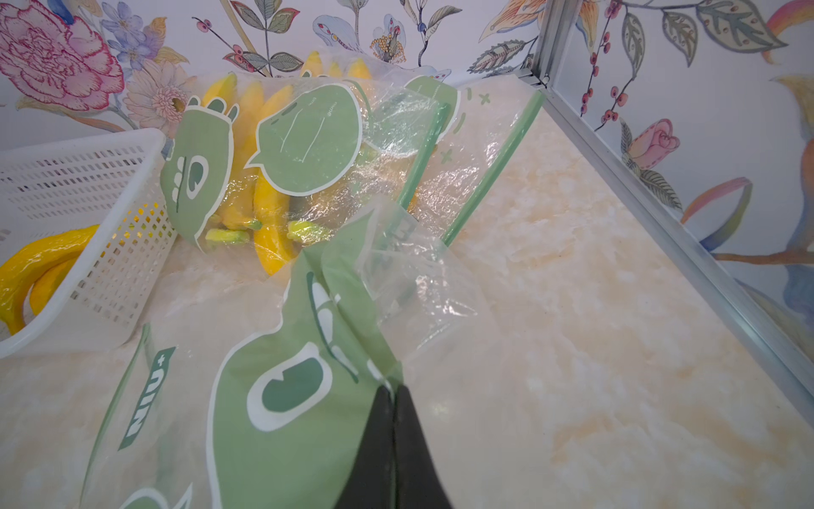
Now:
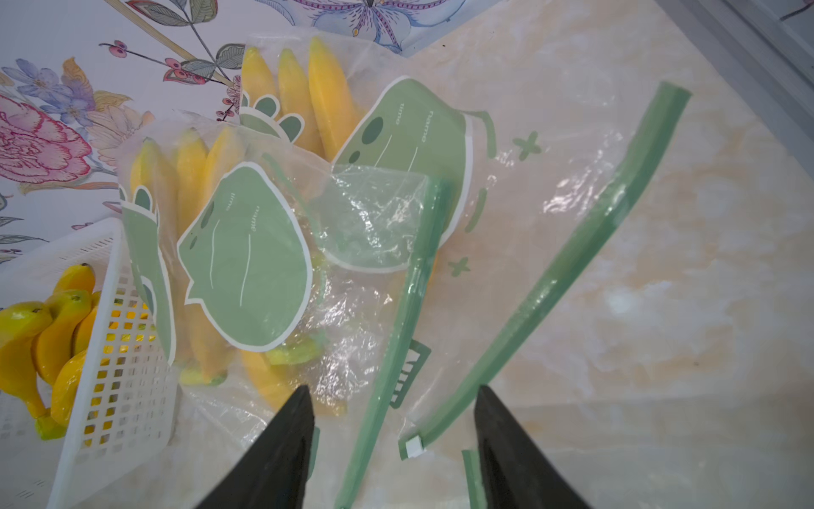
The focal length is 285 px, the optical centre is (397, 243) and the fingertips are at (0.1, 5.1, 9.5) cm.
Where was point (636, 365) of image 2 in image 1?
[531, 257]
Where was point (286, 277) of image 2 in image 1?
[344, 143]
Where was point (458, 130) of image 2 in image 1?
[453, 88]
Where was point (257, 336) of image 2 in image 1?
[309, 183]
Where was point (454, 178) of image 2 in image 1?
[451, 104]
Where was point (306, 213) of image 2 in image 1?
[364, 113]
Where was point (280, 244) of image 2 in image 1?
[346, 124]
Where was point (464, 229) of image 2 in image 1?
[452, 131]
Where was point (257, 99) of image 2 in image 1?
[317, 75]
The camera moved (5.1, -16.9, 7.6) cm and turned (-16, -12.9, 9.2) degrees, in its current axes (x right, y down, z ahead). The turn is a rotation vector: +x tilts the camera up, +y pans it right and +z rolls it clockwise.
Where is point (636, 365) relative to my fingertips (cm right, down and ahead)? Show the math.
In image 1: (531, 257)
Lens distortion: small
Corrected for the turn = (531, 257) rotated by (16, 12.9, -9.2) degrees = (622, 140)
Disparity in y = 140 − 365 = -225 px
Pixels from centre = 140 − 243 = -103 px
Depth = (focal length × move down − pixels from centre × move ahead) ÷ disparity = (285 × (-16.9) − (-103) × 7.6) ÷ (-225) = (-4816.5 − (-782.8)) ÷ (-225) = -4033.7 ÷ (-225) = 17.9 cm
Right of the camera ≈ 15.1 cm
Down from the camera ≈ 7.2 cm
Offset = (right, down, depth) − fingertips = (15.1, 7.2, 17.9) − (0.1, 5.1, 9.5) = (15.0, 2.1, 8.4) cm
Is that point where the fingertips would close? no
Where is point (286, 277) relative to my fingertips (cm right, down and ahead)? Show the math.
In image 1: (344, 143)
Lens distortion: small
Corrected for the turn = (344, 143) rotated by (16, 12.9, -9.2) degrees = (382, 51)
Disparity in y = 51 − 277 = -226 px
Pixels from centre = 51 − 243 = -192 px
Depth = (focal length × move down − pixels from centre × move ahead) ÷ disparity = (285 × (-16.9) − (-192) × 7.6) ÷ (-226) = (-4816.5 − (-1459.2)) ÷ (-226) = -3357.3 ÷ (-226) = 14.9 cm
Right of the camera ≈ -5.8 cm
Down from the camera ≈ 1.6 cm
Offset = (right, down, depth) − fingertips = (-5.8, 1.6, 14.9) − (0.1, 5.1, 9.5) = (-5.9, -3.5, 5.4) cm
Is that point where the fingertips would close? no
